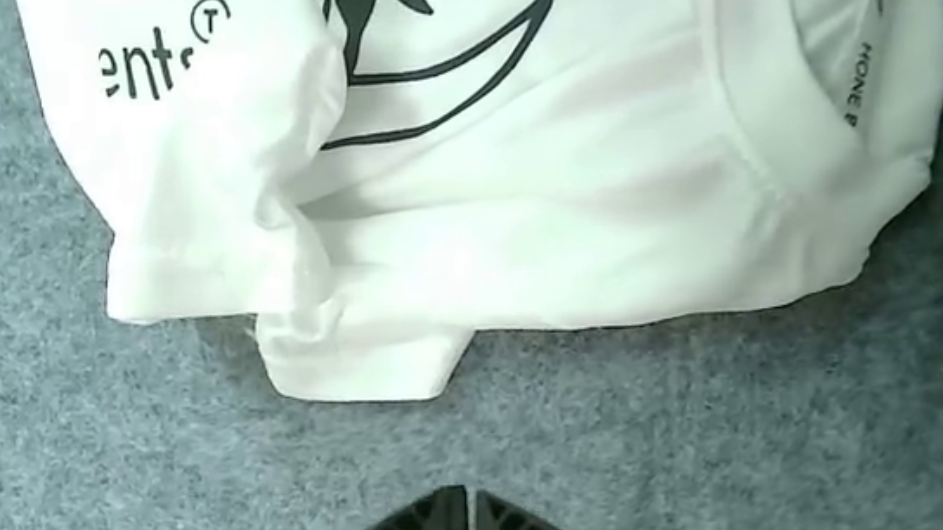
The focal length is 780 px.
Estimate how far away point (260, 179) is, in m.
0.19
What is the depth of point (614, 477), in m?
0.22
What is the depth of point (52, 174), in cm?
24.5
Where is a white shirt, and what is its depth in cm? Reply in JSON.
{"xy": [534, 201], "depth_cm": 20.1}
